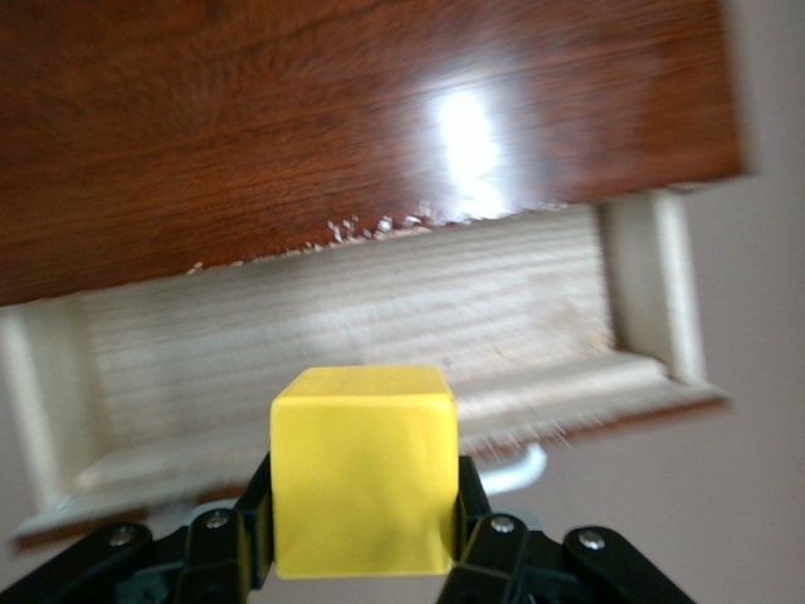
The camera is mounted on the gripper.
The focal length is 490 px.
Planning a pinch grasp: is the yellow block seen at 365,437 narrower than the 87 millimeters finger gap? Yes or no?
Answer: yes
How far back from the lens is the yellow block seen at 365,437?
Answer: 13.5 centimeters
